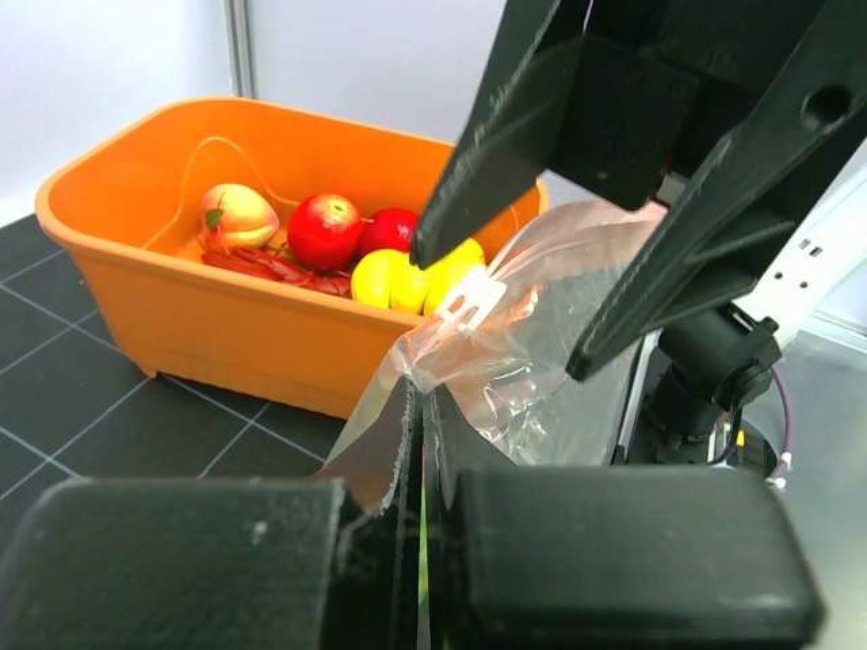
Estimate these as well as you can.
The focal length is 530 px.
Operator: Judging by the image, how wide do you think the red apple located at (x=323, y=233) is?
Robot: 7.6 cm.
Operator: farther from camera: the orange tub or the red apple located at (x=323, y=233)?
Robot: The red apple.
